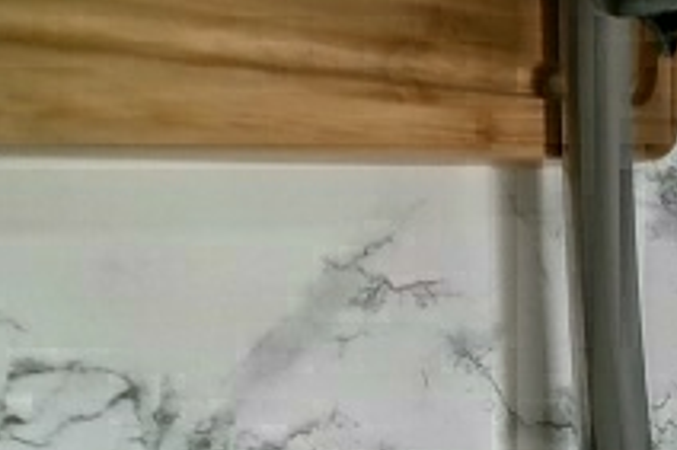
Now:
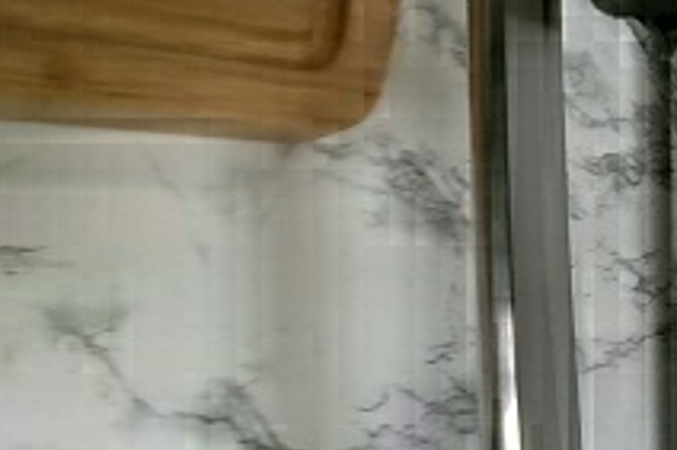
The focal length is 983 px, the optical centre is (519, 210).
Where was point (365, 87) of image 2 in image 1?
[671, 116]
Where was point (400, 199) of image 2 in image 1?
[669, 212]
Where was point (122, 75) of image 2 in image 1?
[522, 122]
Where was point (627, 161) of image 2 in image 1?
out of view
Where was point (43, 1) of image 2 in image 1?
[469, 59]
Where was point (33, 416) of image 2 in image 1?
[445, 436]
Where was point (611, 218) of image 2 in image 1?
out of view
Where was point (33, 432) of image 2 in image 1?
out of view
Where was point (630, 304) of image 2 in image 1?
out of view
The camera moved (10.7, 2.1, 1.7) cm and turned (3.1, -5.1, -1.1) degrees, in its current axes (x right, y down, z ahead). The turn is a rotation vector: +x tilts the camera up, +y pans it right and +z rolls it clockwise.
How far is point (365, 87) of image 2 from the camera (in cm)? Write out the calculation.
In image 1: (671, 116)
Lens distortion: small
With the camera's turn undone = (671, 116) rotated by (-3.1, 5.1, 1.1) degrees = (763, 172)
Shift in x = 763 − 365 = 398 px
Pixels from centre = 763 − 519 = 244 px
Depth = (focal length × move right − pixels from centre × move ahead) / shift = (983 × 10.7 − 244 × 1.7) / 398 = (10518.1 − 414.8) / 398 = 10103.3 / 398 = 25.4 cm
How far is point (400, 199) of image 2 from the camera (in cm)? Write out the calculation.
In image 1: (669, 212)
Lens distortion: small
With the camera's turn undone = (669, 212) rotated by (-3.1, 5.1, 1.1) degrees = (760, 270)
Shift in x = 760 − 400 = 360 px
Pixels from centre = 760 − 519 = 241 px
Depth = (focal length × move right − pixels from centre × move ahead) / shift = (983 × 10.7 − 241 × 1.7) / 360 = (10518.1 − 409.7) / 360 = 10108.4 / 360 = 28.1 cm
